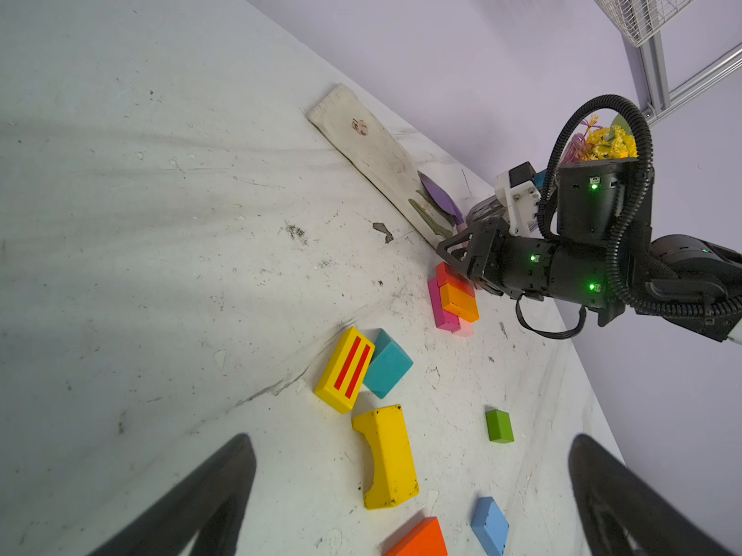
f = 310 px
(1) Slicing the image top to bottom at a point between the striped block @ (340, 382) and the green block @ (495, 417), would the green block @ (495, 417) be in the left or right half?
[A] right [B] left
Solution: [A]
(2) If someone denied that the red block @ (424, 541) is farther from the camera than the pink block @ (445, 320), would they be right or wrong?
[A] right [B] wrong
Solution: [A]
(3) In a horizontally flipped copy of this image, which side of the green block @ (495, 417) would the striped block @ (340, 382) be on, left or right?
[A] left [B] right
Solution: [B]
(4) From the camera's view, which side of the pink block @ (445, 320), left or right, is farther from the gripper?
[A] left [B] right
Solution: [B]
